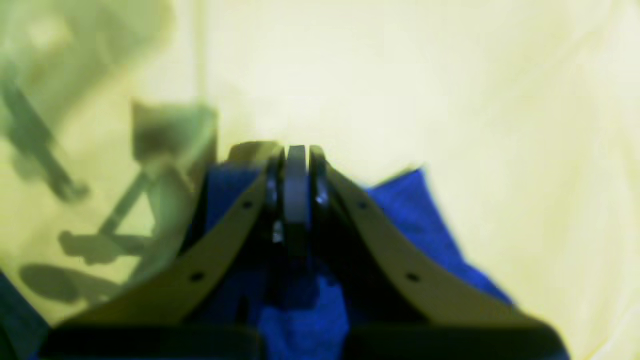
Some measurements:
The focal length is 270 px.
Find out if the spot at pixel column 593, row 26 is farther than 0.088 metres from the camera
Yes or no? Yes.
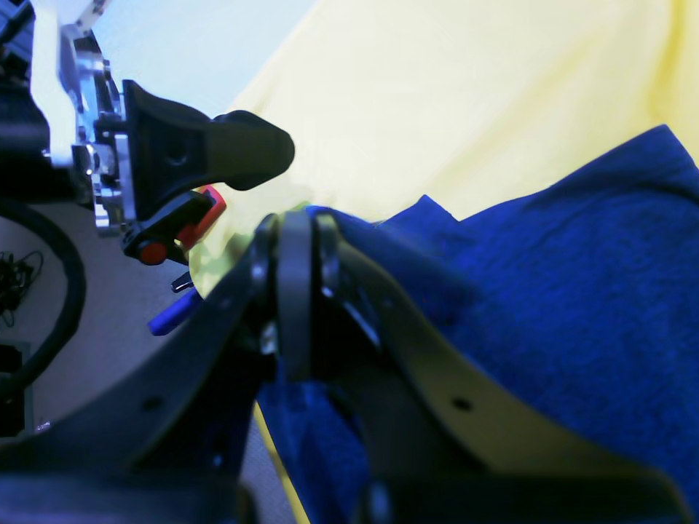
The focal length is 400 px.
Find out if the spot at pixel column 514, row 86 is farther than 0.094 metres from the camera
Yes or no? Yes.
